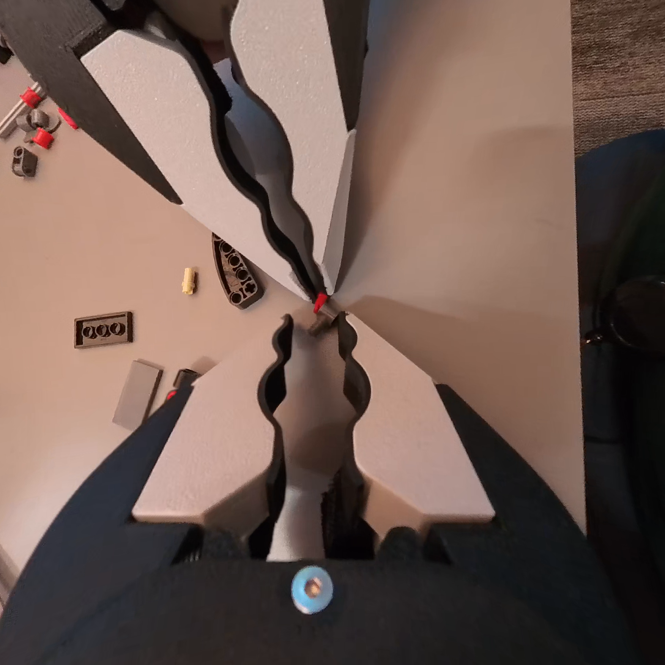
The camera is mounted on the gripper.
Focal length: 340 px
### Report the depth value at the red pin near <321, 300>. Give it in centimetres.
15.2 cm.

### Compute the depth of the black curved beam near <236, 274> in camera coordinates. Give it in centimetres.
15.8 cm.

### What is the true 3D distance from the spot at <194, 488> to the red pin near <321, 300> in centimetres?
10.1 cm.

### please estimate depth for the beige table near <458, 210>
Give it in centimetres.
15.7 cm.

### Now determine: the spot at <171, 152> or the spot at <133, 515>, which is farther from the camera?
The spot at <171, 152>.

### Depth estimate for the spot at <371, 279>, please. Give it in centimetres.
15.7 cm.

### What is the distance between the camera and the spot at <264, 369> in centimetres?
9.9 cm.

